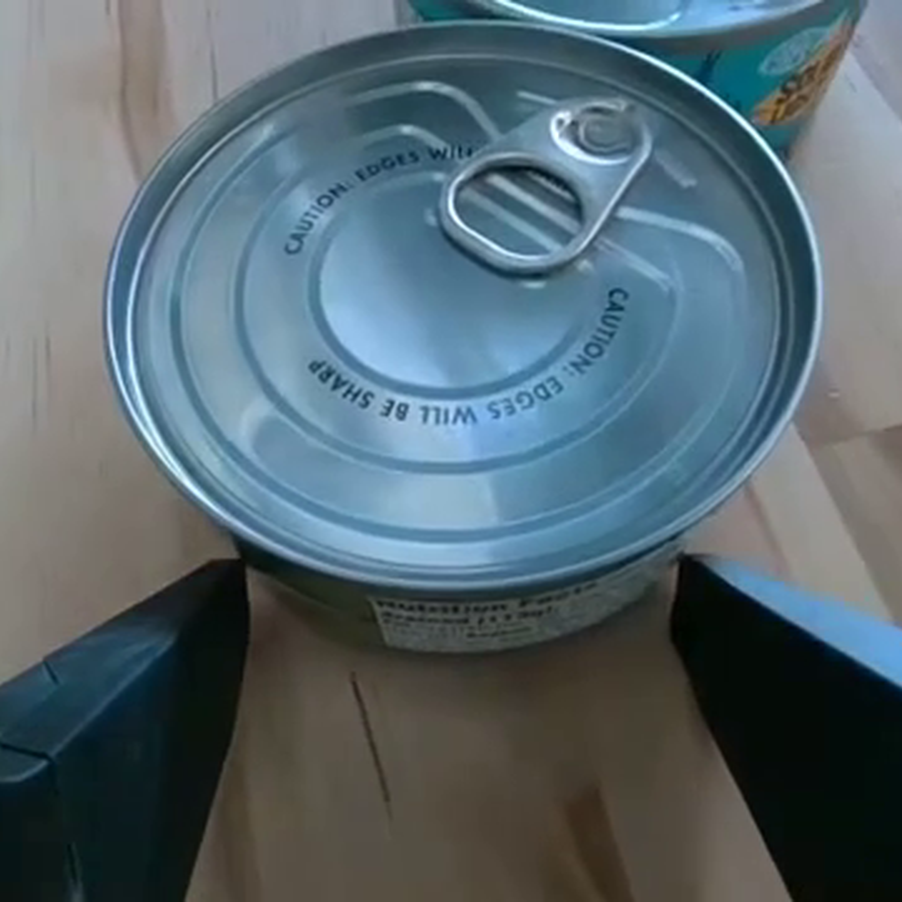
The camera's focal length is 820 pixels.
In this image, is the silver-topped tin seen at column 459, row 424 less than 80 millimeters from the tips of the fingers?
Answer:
Yes.
